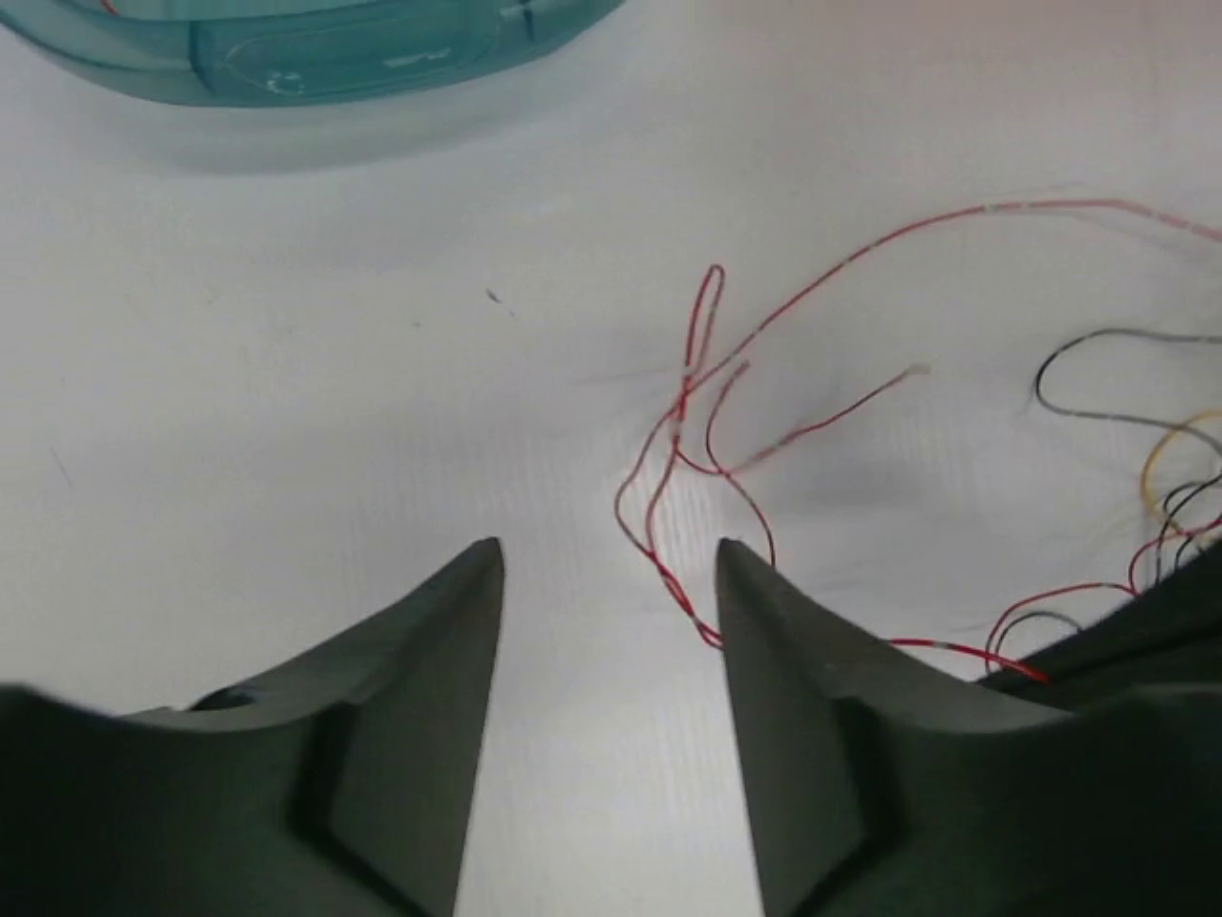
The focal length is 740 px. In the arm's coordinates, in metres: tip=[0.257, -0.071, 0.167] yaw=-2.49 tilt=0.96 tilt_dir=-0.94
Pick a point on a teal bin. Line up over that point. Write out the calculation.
Teal bin: pixel (184, 52)
Spot straight below the gripper: (575, 543)
Gap right in the image ≈ -0.122 m
Gap up in the image ≈ 0.153 m
Image right, in the arm's axes = (cos(yaw), sin(yaw)) = (cos(-2.49), sin(-2.49)) = (-0.795, -0.606)
Image up, in the arm's axes = (-sin(yaw), cos(yaw)) = (0.606, -0.795)
Move = gap right × image right + gap up × image up = -0.122 × (-0.795, -0.606) + 0.153 × (0.606, -0.795) = (0.190, -0.048) m
Goal = tip + move = (0.257, -0.071) + (0.190, -0.048) = (0.447, -0.119) m
Length of the move = √(0.190² + (-0.048)²) = 0.196 m
Lined up already (within 0.02 m)? 0.196 ≥ 0.02, so no
